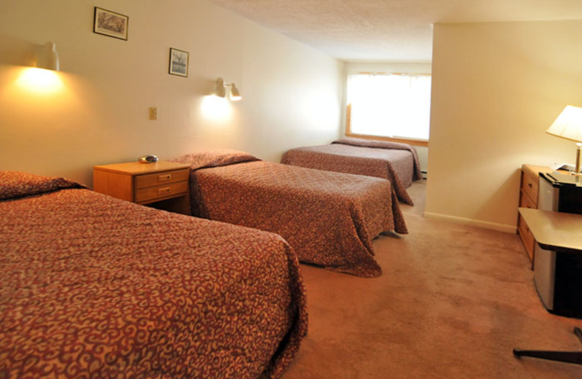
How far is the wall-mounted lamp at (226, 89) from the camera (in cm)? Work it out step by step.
Endpoints: (215, 88), (242, 96)
Physical size ≈ 30.5 cm
Size in pixels = √((242 − 215)² + (96 − 88)²) = 28 px
Focal length ≈ 370 px
Depth = focal length × physical size ÷ size in pixels = 370 × 30.5 ÷ 28 = 403.0 cm
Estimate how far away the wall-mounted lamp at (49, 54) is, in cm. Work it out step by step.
Endpoints: (49, 41), (49, 70)
Physical size ≈ 18.4 cm
Size in pixels = 70 − 41 = 29 px
Depth = focal length × physical size ÷ size in pixels = 370 × 18.4 ÷ 29 = 234.8 cm
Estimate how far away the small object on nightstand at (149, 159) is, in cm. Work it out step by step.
Endpoints: (138, 159), (158, 158)
Physical size ≈ 17.9 cm
Size in pixels = √((158 − 138)² + (159 − 158)²) = 20 px
Depth = focal length × physical size ÷ size in pixels = 370 × 17.9 ÷ 20 = 331.1 cm
